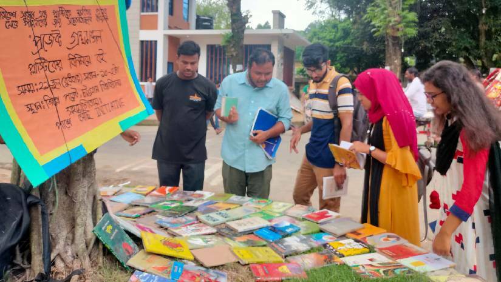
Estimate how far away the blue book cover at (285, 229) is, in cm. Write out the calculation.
Opposite edges: (270, 226), (300, 229)
True span ≈ 17.8 cm
Span in pixels = √((300 - 270)² + (229 - 226)²) = 30 px
Focal length ≈ 410 px
Depth = focal length × true span / span in pixels = 410 × 17.8 / 30 = 243.3 cm
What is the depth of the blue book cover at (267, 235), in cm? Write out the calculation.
Opposite edges: (253, 232), (282, 237)
True span ≈ 16.7 cm
Span in pixels = √((282 - 253)² + (237 - 232)²) = 29 px
Depth = focal length × true span / span in pixels = 410 × 16.7 / 29 = 236.1 cm
